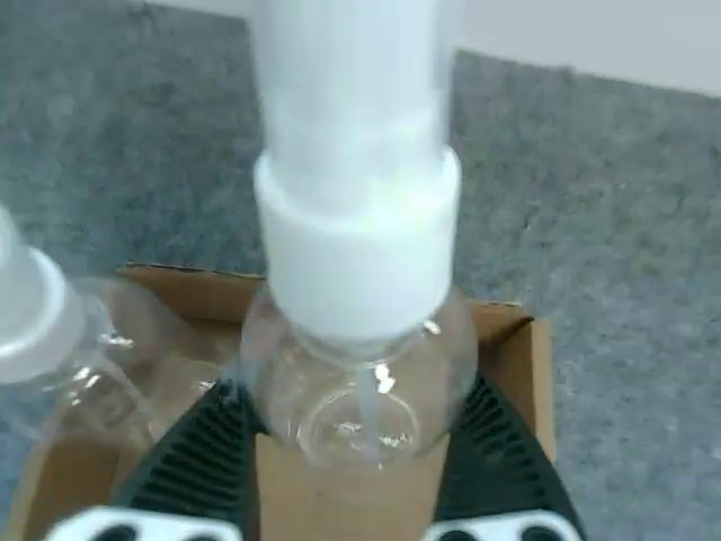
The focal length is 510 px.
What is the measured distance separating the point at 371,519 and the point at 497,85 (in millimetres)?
209

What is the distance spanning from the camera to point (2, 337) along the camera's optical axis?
80 mm

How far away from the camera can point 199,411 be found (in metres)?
0.10

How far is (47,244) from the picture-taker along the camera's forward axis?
8.92 inches

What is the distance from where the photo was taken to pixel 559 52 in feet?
0.84

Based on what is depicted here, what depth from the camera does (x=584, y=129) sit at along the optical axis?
247mm

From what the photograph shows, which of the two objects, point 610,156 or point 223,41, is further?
point 223,41

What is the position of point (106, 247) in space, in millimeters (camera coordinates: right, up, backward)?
(-118, 10, -225)

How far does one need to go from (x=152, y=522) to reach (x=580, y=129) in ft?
0.80

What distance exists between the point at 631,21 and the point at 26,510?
29.6 centimetres

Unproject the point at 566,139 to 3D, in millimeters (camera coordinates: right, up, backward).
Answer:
(93, 63, -245)

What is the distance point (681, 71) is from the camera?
0.25 m

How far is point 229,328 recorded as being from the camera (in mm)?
205

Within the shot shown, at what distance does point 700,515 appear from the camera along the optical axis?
179mm

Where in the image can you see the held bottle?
[355, 393]

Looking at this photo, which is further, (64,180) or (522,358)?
(64,180)

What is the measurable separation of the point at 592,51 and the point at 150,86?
22.2 cm

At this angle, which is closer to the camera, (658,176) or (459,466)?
(459,466)
